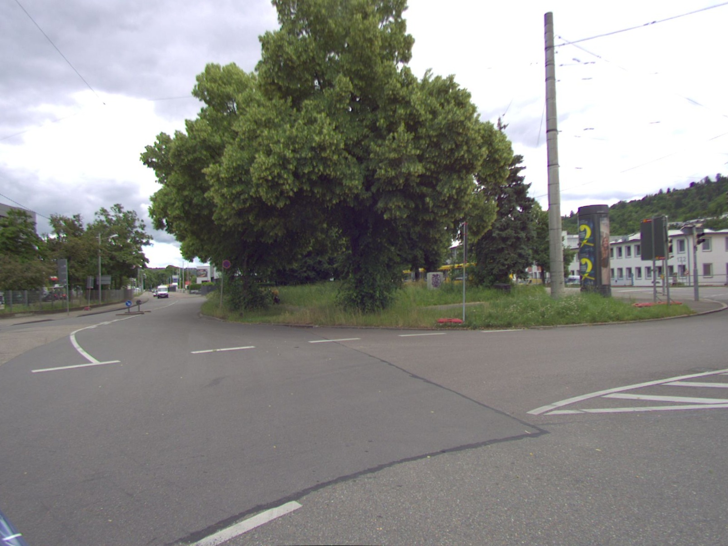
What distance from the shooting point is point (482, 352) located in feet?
31.8

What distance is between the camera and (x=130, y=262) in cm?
6514

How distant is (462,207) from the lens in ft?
52.3

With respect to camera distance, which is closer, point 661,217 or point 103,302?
point 661,217

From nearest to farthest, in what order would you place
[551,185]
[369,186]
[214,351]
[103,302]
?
1. [214,351]
2. [369,186]
3. [551,185]
4. [103,302]

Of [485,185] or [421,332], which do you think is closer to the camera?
[421,332]

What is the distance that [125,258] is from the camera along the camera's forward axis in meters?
65.1

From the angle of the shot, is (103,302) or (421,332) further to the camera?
(103,302)

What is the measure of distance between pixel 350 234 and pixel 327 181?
2.59 meters

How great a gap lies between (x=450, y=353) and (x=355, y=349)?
2.19 meters

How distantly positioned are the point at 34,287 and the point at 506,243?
3685cm

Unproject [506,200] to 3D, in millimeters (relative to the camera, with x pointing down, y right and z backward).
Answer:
(-4655, 9408, -30791)

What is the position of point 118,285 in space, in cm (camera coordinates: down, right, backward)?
(189, -3748, -6696)

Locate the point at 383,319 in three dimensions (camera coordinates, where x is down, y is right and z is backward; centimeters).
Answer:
(161, 67, -1618)

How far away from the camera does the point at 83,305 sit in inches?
1838

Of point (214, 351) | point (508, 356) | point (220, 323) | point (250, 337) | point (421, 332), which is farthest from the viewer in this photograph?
point (220, 323)

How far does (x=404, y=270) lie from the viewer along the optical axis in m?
35.5

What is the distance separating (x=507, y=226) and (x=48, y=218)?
149ft

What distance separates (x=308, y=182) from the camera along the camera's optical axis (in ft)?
52.5

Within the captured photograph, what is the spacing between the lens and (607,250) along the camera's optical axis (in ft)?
80.4

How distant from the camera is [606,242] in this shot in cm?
2449

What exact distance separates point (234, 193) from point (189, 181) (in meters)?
9.34

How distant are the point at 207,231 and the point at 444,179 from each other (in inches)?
763
